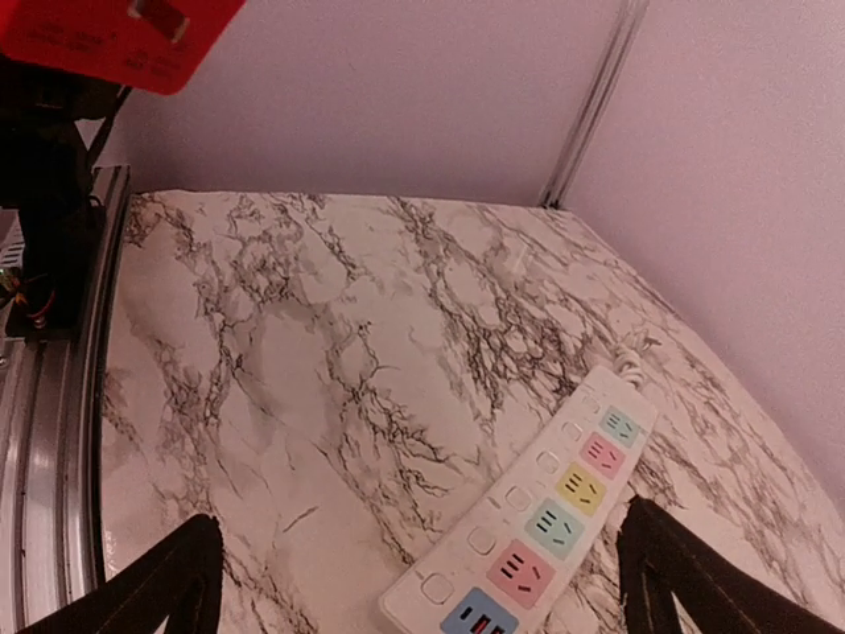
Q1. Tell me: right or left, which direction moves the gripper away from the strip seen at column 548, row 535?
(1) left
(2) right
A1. (1) left

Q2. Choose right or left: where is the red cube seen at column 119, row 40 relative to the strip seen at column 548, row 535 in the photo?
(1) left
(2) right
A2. (1) left

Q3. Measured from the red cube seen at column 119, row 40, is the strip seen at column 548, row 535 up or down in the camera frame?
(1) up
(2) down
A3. (2) down

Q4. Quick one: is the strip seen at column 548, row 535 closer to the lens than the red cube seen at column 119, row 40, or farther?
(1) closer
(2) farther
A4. (2) farther

